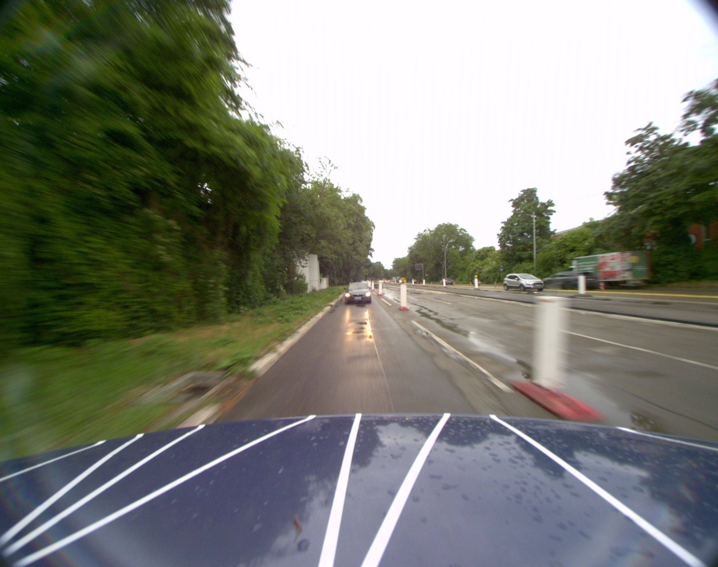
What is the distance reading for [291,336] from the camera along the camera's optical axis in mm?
7235

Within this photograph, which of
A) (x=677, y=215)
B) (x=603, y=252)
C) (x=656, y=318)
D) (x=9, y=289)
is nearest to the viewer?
(x=9, y=289)

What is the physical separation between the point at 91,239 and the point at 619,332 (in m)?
13.3

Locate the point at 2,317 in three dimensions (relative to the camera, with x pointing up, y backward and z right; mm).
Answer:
(-539, -4183, -5694)

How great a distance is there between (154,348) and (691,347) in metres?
11.3

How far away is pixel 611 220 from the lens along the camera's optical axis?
27.1 metres

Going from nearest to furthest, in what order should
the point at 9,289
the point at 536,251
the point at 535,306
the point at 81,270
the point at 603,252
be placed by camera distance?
the point at 9,289 < the point at 81,270 < the point at 535,306 < the point at 603,252 < the point at 536,251

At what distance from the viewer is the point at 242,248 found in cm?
1097

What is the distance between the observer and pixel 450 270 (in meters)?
75.4

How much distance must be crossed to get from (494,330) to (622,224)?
23265 millimetres

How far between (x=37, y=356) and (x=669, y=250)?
108 ft

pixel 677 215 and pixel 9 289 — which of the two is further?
pixel 677 215

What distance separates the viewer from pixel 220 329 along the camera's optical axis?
7910 millimetres

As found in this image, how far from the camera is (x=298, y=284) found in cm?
2451

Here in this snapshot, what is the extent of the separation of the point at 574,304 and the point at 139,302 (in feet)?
60.1

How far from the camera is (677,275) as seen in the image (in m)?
19.4

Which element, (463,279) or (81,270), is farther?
(463,279)

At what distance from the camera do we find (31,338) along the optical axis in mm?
4756

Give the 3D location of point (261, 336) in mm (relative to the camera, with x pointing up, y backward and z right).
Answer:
(-1463, -7205, -2683)

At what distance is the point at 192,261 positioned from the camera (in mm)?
8086

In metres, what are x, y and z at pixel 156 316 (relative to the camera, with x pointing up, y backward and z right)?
(-0.78, -6.17, -4.78)

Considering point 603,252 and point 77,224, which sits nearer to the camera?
point 77,224

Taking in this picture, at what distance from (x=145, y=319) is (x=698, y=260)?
32223 mm
